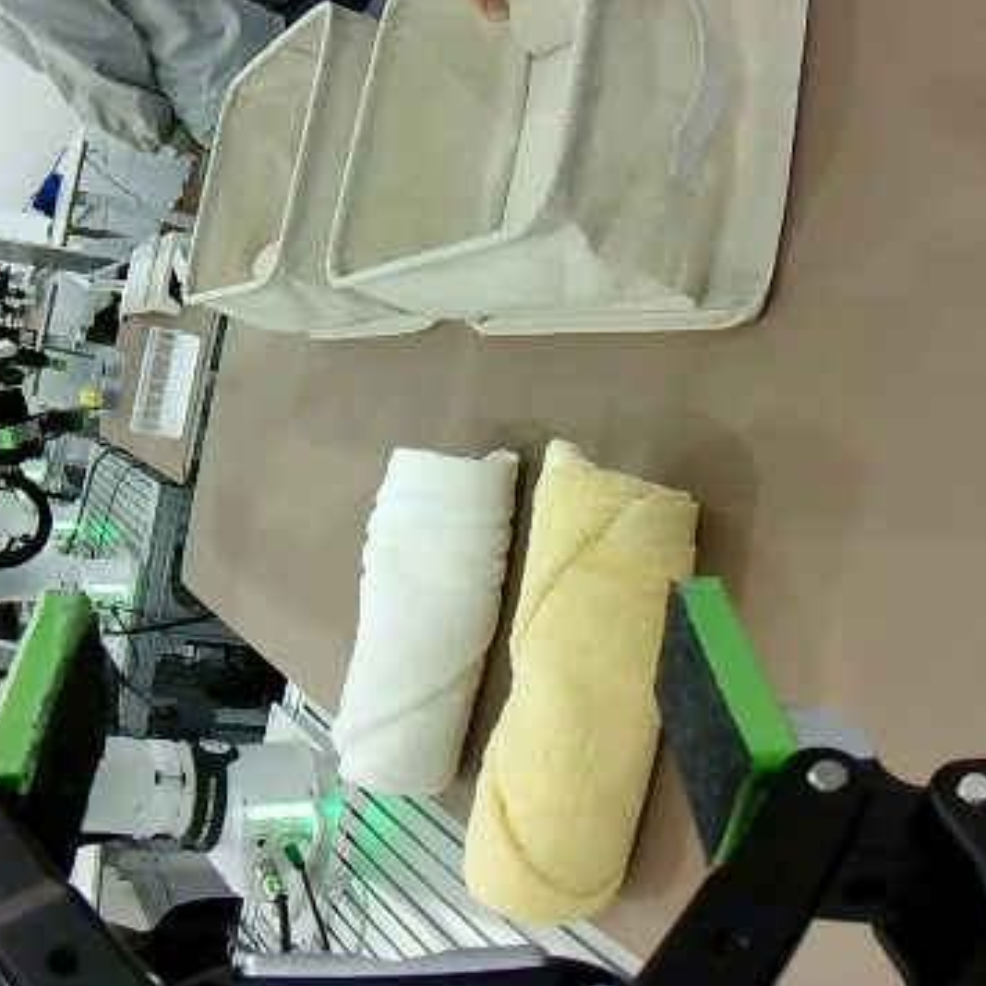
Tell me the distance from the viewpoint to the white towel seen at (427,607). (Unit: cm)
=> That's 56.7 cm.
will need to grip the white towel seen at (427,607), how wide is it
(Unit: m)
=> 0.082 m or so.
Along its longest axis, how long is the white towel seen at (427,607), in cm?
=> About 20.6 cm, I think.
